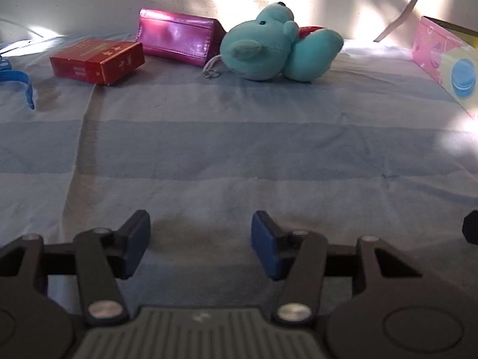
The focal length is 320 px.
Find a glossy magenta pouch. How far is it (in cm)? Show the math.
Position in the image: (180, 34)
Edge pixels: (176, 61), (183, 13)
Apparent size = √((183 - 176)² + (61 - 13)²) = 49 px
Real size ≈ 5.1 cm
Distance = focal length · real size / apparent size = 320 · 5.1 / 49 = 33.3 cm
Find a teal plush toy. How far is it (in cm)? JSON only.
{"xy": [278, 47], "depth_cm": 26.4}
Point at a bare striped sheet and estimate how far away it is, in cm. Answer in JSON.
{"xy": [251, 146], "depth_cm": 21.8}
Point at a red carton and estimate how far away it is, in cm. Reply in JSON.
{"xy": [97, 61], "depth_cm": 27.2}
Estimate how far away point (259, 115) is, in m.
0.25
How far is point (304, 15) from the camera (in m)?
0.42
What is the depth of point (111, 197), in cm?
18.1
